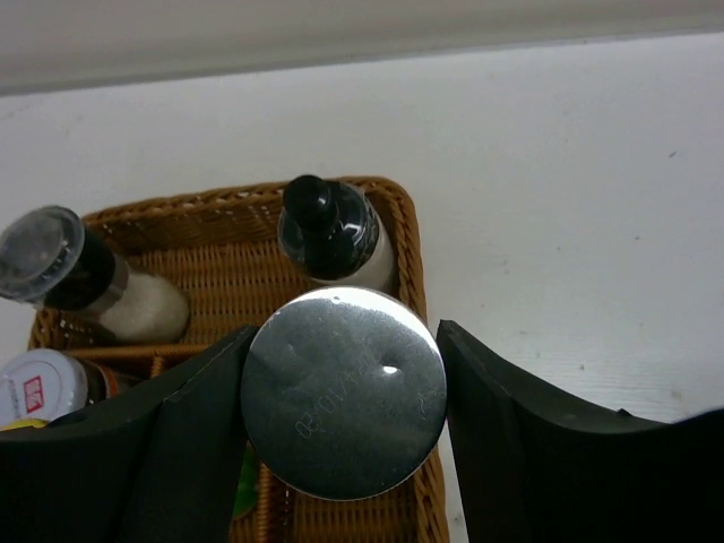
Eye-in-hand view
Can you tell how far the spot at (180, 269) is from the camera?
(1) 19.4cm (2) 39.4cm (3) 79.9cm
2

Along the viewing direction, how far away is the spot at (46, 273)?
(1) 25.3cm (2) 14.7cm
1

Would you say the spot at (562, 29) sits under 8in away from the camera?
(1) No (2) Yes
1

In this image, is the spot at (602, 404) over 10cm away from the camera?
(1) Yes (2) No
1

